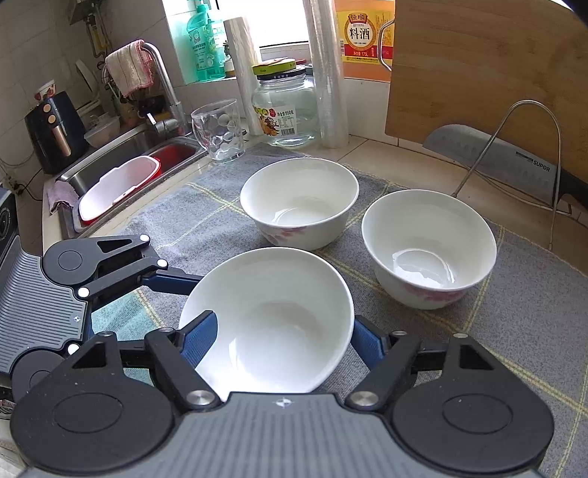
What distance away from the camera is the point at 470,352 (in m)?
0.073

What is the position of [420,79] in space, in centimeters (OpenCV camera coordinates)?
(15.4, -19.5, 27.2)

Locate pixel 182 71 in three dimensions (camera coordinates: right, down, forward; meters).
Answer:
(-0.329, -0.509, 0.678)

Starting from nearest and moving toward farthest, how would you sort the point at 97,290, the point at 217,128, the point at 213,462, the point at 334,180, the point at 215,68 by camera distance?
the point at 213,462, the point at 97,290, the point at 334,180, the point at 217,128, the point at 215,68

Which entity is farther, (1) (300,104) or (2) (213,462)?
(1) (300,104)

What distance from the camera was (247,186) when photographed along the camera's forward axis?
27.1 centimetres

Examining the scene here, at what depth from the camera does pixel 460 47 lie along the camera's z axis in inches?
8.73

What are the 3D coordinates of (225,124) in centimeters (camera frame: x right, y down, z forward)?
(-10.8, -18.6, 41.1)

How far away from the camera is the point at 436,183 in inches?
13.03

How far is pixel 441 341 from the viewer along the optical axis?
0.180 meters

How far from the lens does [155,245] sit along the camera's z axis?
0.303 m

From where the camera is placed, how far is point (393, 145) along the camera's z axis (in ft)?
1.386

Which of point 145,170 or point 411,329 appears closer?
point 411,329

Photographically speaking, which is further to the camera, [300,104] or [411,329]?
[300,104]

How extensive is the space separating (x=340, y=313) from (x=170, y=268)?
11.9cm

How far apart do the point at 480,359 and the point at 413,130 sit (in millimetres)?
307

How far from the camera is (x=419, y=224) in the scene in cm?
23.5

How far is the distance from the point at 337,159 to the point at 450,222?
226 mm

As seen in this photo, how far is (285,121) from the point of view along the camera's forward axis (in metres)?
0.419

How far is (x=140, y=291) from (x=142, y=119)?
2.864 feet

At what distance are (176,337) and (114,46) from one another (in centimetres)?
141.3

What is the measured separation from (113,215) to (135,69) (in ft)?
1.287

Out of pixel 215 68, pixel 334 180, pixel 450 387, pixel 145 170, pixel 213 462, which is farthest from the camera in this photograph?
pixel 215 68
